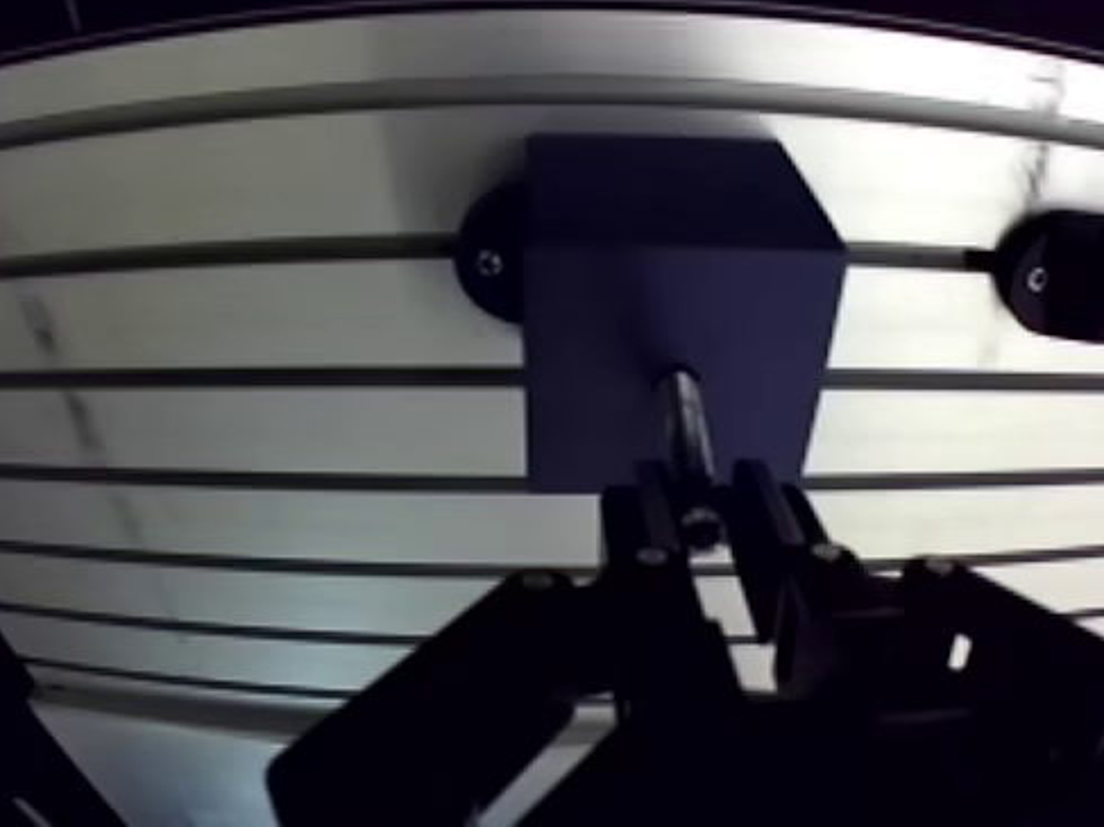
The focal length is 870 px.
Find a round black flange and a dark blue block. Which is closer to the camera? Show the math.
Round black flange: at (488, 250), depth ≈ 25.3 cm
Dark blue block: at (656, 248), depth ≈ 18.8 cm
Depths: 18.8 < 25.3
Answer: dark blue block
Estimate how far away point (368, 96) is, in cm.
24.0
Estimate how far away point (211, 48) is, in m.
0.22
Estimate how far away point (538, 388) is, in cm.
21.1
